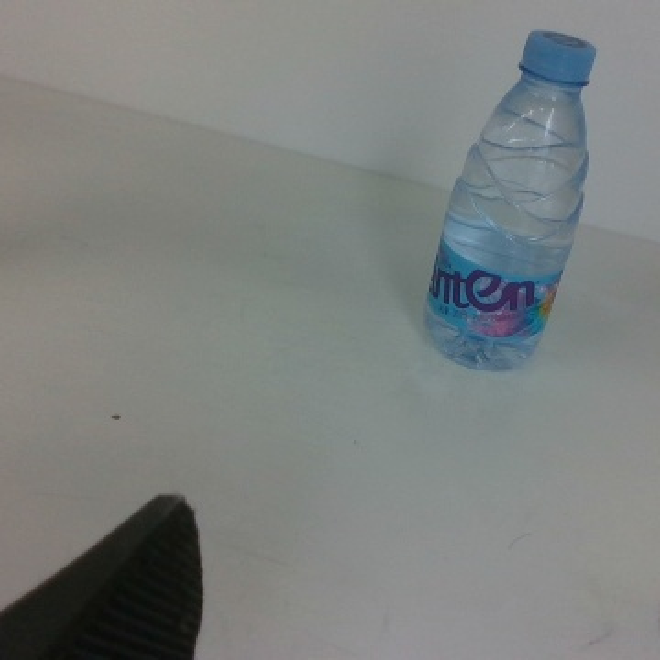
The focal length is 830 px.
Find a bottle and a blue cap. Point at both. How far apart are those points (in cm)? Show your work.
Bottle: at (516, 202), depth ≈ 38.0 cm
Blue cap: at (556, 54), depth ≈ 35.6 cm
Gap in the image plane ≈ 6.1 cm
Depth gap = 38.0 - 35.6 = 2.4 cm
Distance = √(gap in the image plane² + depth gap²) = √(6.1² + 2.4²) = 6.6 cm
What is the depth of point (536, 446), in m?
0.389
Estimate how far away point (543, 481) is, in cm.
36.9
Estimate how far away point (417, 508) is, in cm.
33.9
